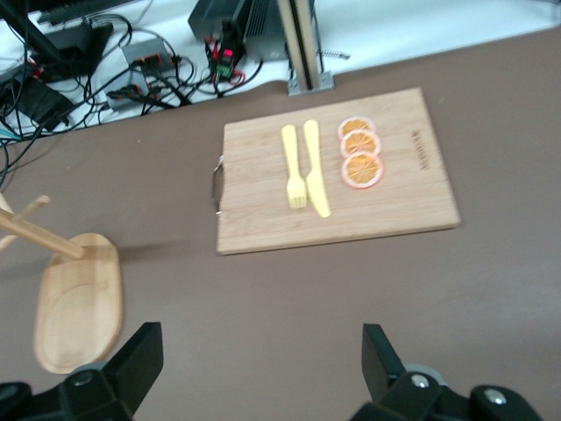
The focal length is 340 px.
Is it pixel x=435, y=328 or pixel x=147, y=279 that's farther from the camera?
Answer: Pixel x=147, y=279
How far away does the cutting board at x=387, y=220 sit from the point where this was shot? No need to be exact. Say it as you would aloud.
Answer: Forty-five centimetres
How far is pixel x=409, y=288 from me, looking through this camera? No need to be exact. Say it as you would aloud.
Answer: Forty-two centimetres
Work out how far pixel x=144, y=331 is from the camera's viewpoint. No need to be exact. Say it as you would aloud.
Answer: Fourteen centimetres
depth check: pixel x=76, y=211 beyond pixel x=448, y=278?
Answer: Yes
